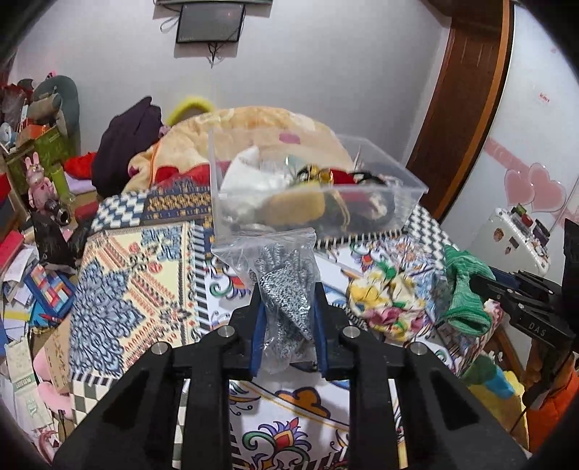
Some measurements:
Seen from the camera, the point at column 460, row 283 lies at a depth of 164 mm.
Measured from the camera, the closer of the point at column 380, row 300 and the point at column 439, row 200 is the point at column 380, row 300.
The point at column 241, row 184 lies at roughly 219 mm from the camera.
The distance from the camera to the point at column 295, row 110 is 1500 mm.
